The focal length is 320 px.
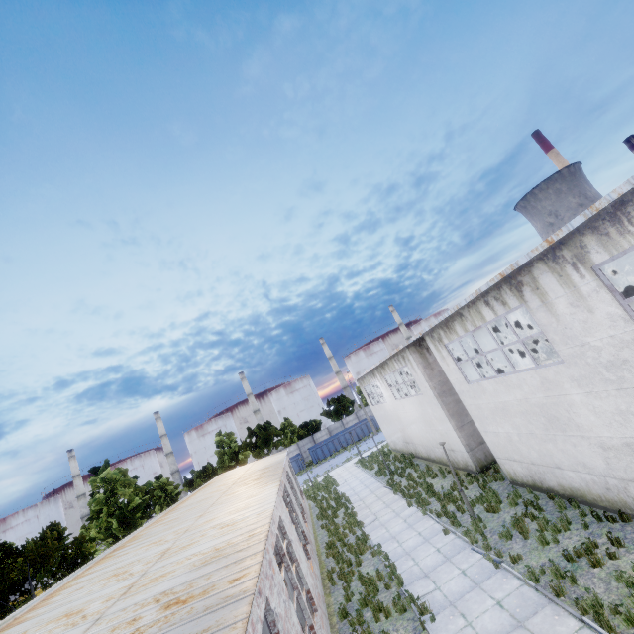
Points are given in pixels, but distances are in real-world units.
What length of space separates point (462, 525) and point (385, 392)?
44.3 feet

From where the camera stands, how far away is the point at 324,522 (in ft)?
72.4

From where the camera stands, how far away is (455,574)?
10.9m

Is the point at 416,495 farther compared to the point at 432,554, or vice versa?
the point at 416,495

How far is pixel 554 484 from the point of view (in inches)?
475

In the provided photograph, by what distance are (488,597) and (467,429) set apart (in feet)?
31.4

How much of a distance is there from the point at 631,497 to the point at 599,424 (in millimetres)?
2337

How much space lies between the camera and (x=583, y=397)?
9.34 metres

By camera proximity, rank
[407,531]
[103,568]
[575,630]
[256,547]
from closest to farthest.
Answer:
[256,547] < [575,630] < [103,568] < [407,531]

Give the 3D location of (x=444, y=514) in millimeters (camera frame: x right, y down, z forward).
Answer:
(5989, 9298, 14914)

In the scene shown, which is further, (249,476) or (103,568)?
(249,476)

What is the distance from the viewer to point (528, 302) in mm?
9797

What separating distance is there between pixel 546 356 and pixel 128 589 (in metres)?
19.3

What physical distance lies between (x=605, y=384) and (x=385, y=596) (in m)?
10.3

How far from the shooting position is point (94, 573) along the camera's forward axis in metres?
9.05

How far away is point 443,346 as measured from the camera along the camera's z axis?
50.5 feet

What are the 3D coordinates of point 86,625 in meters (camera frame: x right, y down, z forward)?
(-4.02, 5.38, 5.53)

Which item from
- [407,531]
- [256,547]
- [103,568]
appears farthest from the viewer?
[407,531]

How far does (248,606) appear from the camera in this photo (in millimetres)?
4227

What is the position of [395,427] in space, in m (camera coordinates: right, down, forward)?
(7.01, 9.83, 28.22)

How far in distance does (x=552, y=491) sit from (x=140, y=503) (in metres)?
32.1

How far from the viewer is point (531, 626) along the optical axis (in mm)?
7824

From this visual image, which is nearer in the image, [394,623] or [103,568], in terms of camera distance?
[103,568]
